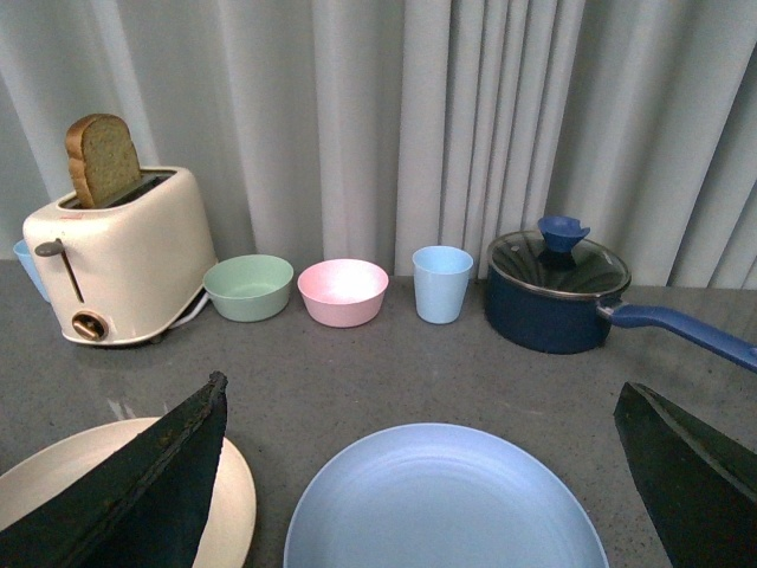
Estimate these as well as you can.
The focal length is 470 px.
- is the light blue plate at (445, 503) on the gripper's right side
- Yes.
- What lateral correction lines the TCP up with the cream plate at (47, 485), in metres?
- Left: 0.275m.
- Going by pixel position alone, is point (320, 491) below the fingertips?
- Yes.
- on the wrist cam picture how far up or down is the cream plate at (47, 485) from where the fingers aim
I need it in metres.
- Down: 0.255m.
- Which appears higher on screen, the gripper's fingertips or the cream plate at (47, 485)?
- The gripper's fingertips.
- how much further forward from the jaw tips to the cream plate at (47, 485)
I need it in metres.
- 0.169m.
